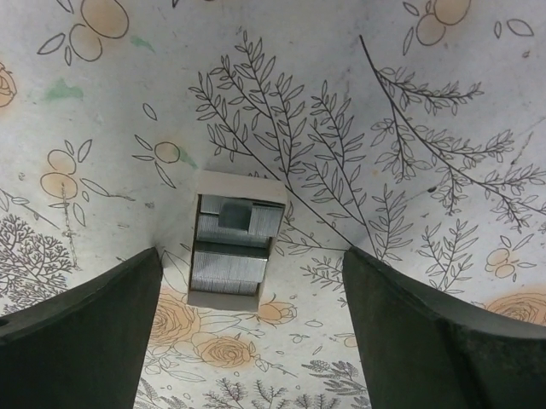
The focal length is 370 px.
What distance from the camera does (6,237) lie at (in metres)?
0.14

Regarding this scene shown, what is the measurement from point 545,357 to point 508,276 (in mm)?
139

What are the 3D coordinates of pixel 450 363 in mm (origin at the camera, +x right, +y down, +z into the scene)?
(33, 29, 69)

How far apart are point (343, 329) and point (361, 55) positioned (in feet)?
0.42

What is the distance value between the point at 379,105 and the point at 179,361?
15.8 centimetres

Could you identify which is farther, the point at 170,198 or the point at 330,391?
the point at 330,391

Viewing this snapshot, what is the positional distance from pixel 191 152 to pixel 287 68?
0.135ft

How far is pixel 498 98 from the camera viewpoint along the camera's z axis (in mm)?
120

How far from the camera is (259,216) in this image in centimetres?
12.4

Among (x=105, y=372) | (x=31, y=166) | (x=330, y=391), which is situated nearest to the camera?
(x=105, y=372)

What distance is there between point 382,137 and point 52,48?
0.10m

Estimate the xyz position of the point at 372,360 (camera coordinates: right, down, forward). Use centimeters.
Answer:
(3.0, 4.8, 11.4)

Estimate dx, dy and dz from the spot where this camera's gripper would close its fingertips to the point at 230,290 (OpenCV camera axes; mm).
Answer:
(-8, 15, 1)

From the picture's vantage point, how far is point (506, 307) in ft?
0.59

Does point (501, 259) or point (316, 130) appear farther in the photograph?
point (501, 259)

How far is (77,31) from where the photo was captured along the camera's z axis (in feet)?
0.33

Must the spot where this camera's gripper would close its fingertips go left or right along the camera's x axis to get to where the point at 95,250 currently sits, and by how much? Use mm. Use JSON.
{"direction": "left", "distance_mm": 62}

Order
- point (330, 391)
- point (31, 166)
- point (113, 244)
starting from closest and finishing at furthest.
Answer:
1. point (31, 166)
2. point (113, 244)
3. point (330, 391)

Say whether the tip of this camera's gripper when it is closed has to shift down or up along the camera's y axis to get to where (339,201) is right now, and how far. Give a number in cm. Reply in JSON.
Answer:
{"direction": "up", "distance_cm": 2.1}

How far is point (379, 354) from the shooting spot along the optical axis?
4.24 inches

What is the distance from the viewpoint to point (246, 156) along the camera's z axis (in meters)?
0.12

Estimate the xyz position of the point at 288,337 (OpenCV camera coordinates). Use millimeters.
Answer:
(8, 66, 183)

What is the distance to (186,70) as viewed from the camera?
10.8cm

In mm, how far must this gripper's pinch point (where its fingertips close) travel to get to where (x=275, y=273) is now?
17

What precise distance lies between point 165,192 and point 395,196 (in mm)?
84

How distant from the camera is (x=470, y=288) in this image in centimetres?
17.0

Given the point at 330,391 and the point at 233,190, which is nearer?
the point at 233,190
